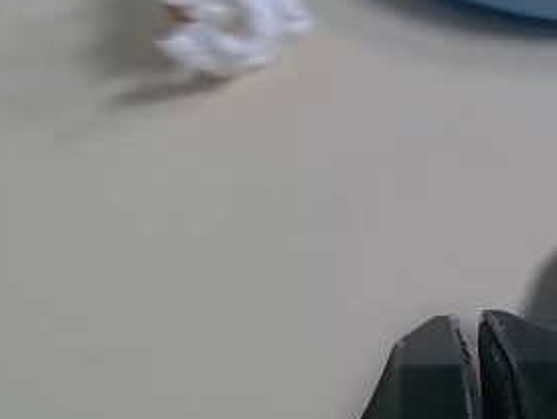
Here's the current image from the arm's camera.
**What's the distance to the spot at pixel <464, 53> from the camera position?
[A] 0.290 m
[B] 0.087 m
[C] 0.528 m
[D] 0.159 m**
A

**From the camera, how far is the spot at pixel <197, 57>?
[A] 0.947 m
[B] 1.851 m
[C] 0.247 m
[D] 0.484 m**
C

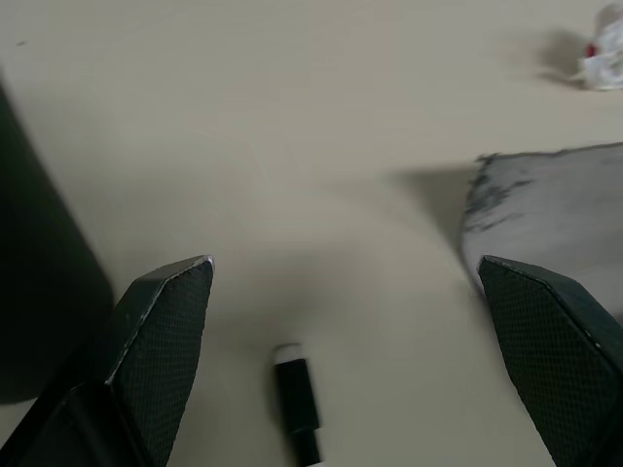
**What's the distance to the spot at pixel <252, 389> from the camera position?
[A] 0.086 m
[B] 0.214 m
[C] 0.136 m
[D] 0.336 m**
C

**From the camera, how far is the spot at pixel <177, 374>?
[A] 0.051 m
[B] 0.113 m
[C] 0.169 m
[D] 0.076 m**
D

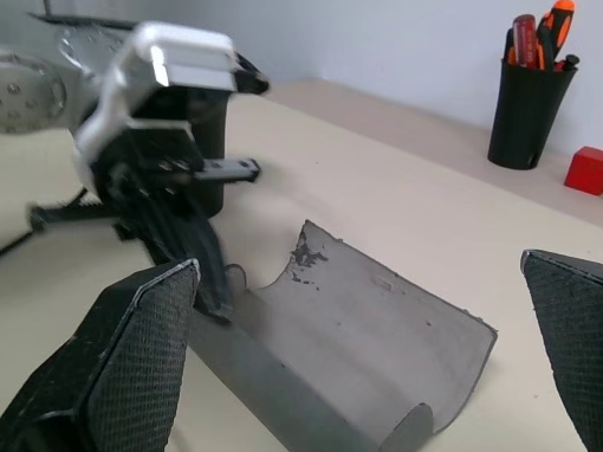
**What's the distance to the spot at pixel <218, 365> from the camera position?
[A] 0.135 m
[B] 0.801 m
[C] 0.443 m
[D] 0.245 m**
D

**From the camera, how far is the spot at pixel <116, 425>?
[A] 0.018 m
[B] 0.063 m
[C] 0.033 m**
B

